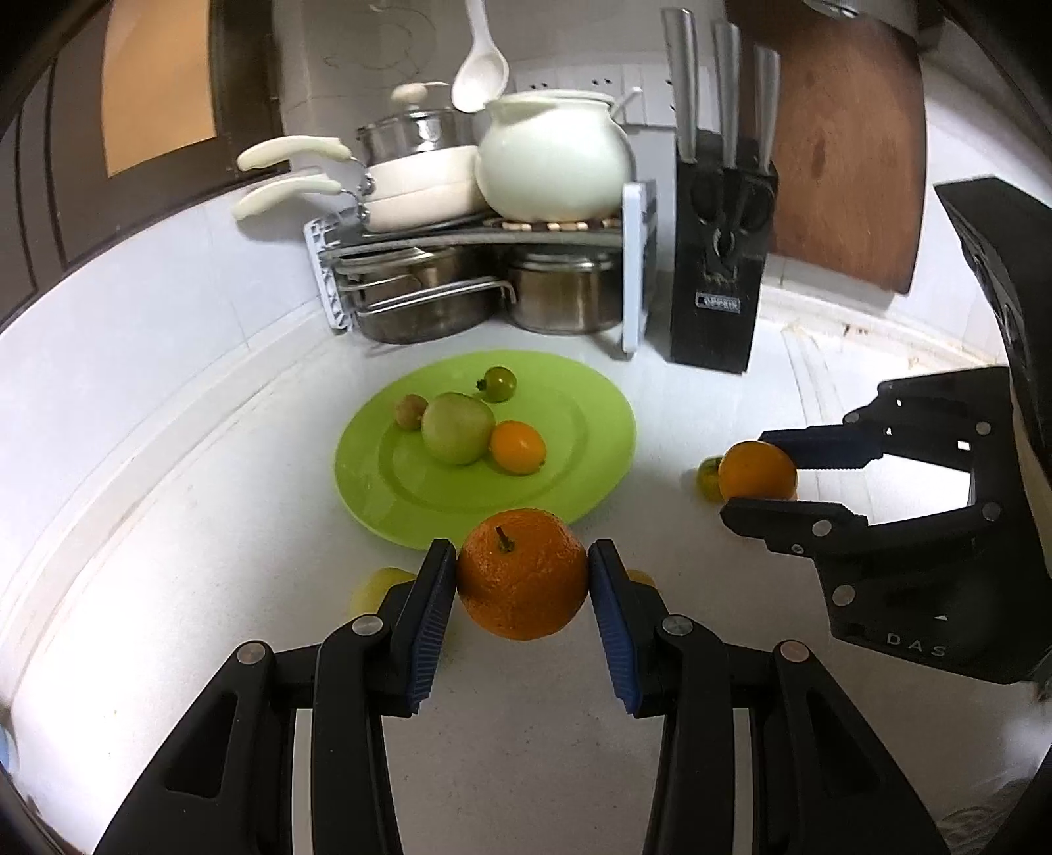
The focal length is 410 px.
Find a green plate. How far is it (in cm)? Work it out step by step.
Pixel: (579, 454)
Edges: (334, 479), (633, 413)
Size in the image = √((633 - 334)² + (479 - 413)²) = 306 px
Real size ≈ 21.8 cm
Distance = focal length · real size / size in the image = 410 · 21.8 / 306 = 29.2 cm
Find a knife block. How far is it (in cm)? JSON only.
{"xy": [720, 277], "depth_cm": 30.9}
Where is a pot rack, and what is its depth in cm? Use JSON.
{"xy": [526, 237], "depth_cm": 32.7}
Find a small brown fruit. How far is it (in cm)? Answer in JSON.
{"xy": [408, 412], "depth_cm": 30.6}
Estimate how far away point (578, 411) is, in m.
0.310
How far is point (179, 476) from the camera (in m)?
0.310
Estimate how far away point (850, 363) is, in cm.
36.3
